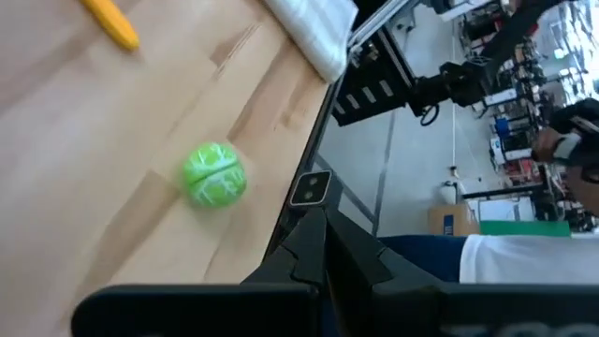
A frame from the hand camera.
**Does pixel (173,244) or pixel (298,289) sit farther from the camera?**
pixel (173,244)

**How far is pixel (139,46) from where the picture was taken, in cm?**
24.3

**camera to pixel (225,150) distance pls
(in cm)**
24.2

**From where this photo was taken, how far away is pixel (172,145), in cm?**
24.7

